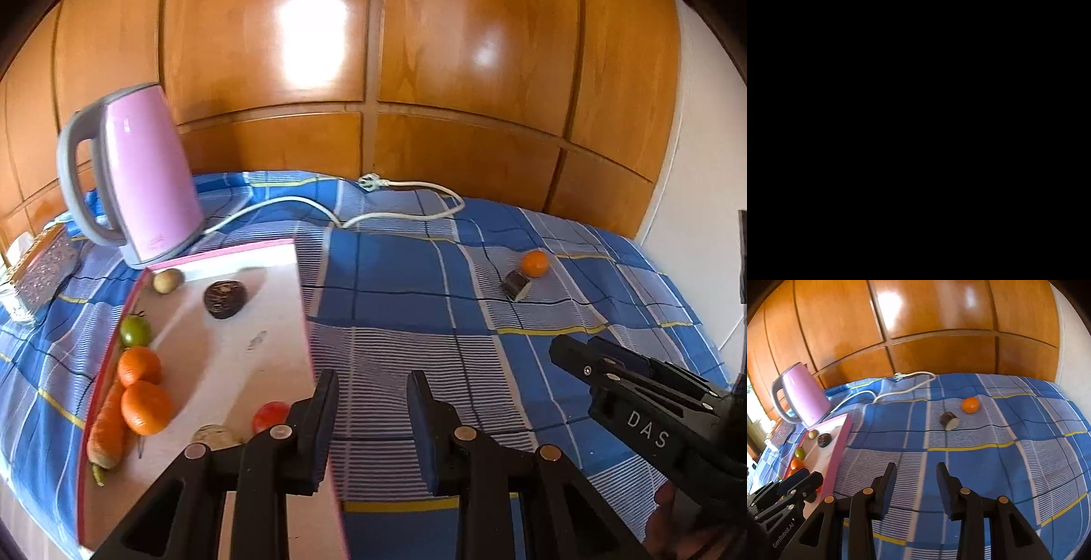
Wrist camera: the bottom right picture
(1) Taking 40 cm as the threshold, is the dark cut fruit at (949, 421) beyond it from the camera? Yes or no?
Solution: No.
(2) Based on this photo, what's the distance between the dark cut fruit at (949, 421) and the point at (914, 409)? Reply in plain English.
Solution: About 10.5 cm apart.
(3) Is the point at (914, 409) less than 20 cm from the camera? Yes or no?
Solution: No.
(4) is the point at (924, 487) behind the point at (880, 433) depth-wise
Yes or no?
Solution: No.
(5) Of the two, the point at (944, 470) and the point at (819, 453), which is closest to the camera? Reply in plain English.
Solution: The point at (944, 470), it seems.
